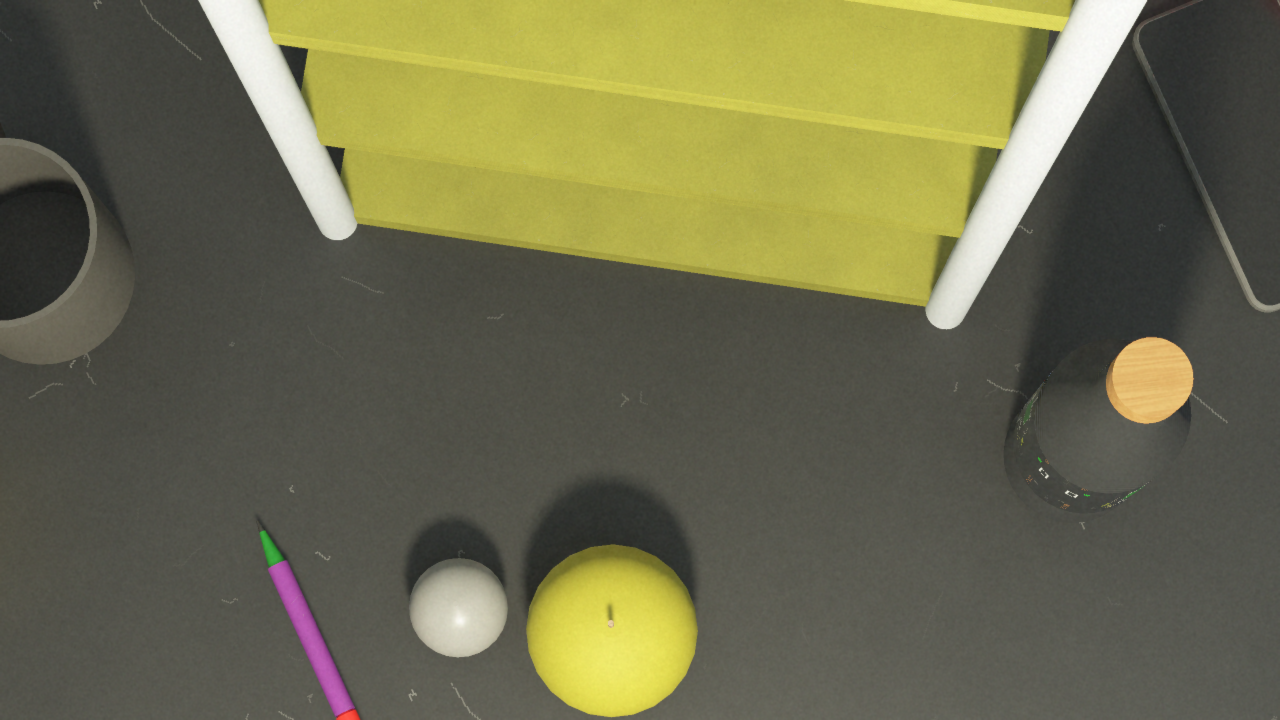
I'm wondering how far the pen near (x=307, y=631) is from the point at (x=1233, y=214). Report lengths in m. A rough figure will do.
0.5 m
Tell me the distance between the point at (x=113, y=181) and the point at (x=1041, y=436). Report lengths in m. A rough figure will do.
0.4 m
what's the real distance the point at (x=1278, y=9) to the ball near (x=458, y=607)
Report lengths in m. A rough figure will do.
0.5 m
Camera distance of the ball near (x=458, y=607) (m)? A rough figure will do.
1.3 m
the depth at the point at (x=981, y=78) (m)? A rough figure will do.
1.1 m
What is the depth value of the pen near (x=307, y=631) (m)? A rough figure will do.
1.4 m
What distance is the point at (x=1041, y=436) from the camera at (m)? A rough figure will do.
1.3 m
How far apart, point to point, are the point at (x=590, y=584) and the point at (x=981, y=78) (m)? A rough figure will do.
0.3 m
